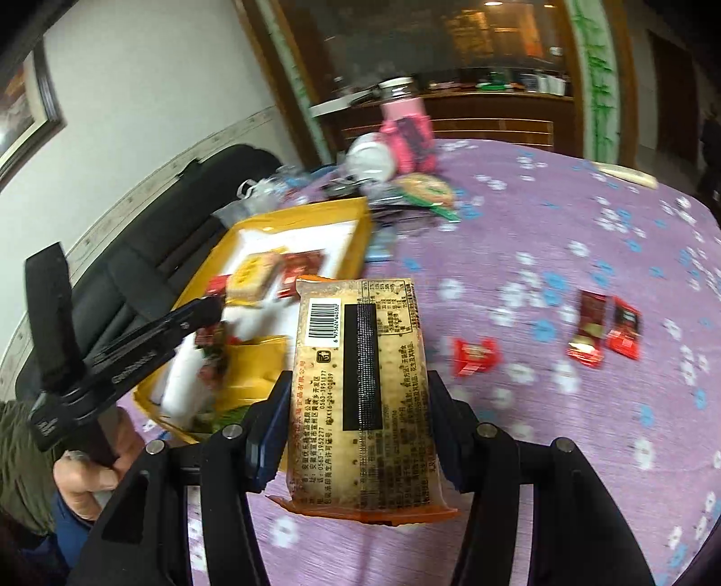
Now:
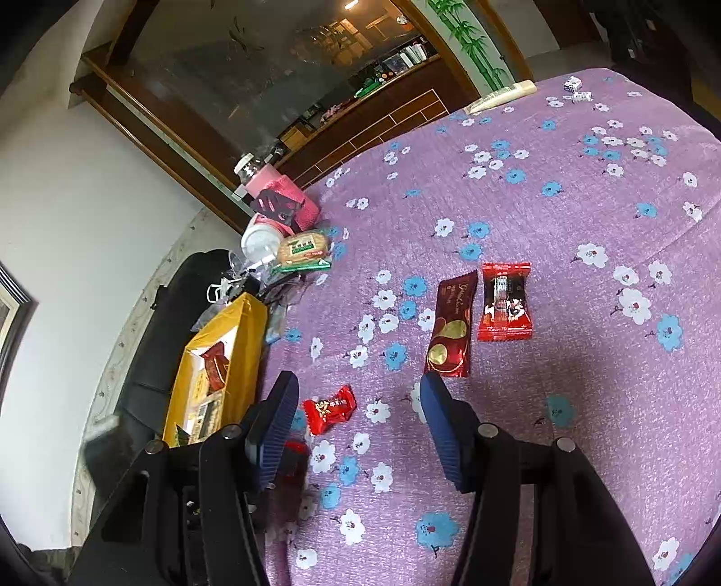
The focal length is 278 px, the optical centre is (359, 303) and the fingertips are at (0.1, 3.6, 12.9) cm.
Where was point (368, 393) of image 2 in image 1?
[511, 353]
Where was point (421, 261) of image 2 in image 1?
[560, 264]
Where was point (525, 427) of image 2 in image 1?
[627, 419]
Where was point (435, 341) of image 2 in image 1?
[580, 333]
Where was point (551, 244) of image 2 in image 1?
[651, 308]
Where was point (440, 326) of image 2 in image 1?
[583, 322]
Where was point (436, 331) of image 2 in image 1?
[581, 325]
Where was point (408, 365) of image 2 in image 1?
[553, 342]
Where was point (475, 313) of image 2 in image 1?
[606, 326]
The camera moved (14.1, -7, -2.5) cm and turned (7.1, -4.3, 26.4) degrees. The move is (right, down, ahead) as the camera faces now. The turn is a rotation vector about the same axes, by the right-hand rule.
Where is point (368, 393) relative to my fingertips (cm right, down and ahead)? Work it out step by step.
Match in image 1: (511, 353)
Lens distortion: too large to triangulate
Estimated depth ≈ 21.0 cm
Right of the camera ≈ 0.7 cm
Down from the camera ≈ 7.0 cm
Offset = (right, down, depth) - fingertips = (0.7, 7.0, 21.0) - (0.1, 3.6, 12.9) = (0.6, 3.4, 8.1) cm
Would closing now pinch that exact spot? no
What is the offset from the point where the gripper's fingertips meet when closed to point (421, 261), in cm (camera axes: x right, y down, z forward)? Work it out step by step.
Match in image 1: (560, 264)
Lens distortion: too large to triangulate
Estimated depth ≈ 25.7 cm
Right of the camera ≈ 5.9 cm
Down from the camera ≈ -4.0 cm
Offset = (right, down, depth) - fingertips = (5.9, -4.0, 25.7) - (0.1, 3.6, 12.9) = (5.8, -7.6, 12.8) cm
Would closing now pinch that exact spot? no
